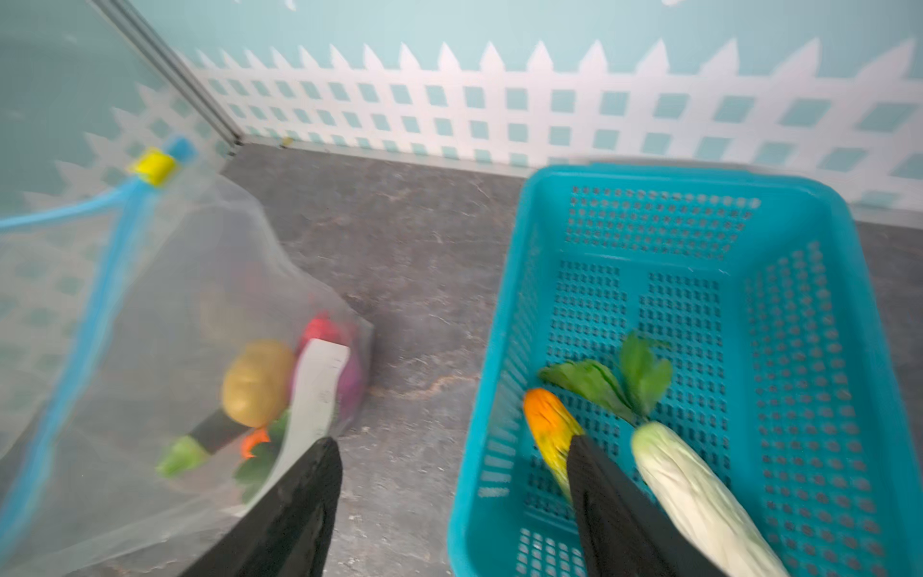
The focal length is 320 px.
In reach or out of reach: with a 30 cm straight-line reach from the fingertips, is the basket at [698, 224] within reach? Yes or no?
no
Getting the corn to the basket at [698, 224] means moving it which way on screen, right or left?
right
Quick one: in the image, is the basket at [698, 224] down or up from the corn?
up
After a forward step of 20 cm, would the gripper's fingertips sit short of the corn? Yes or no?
no
